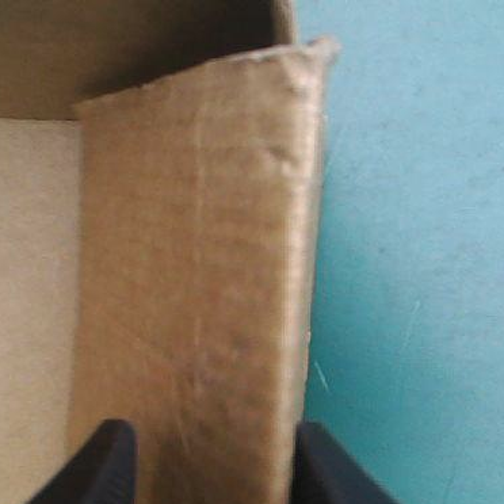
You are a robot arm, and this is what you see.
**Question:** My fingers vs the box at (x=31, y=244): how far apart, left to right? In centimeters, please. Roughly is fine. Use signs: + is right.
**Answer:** -6

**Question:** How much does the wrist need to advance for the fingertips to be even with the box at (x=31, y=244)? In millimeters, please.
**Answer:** 101

